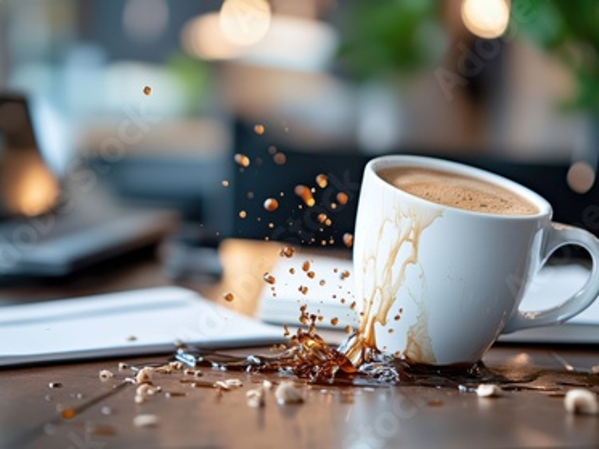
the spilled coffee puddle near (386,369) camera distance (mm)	678
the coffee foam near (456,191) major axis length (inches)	3.0
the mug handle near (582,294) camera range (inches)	27.5
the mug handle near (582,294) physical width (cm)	3.1
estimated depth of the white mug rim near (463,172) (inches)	28.2
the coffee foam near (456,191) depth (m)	0.686
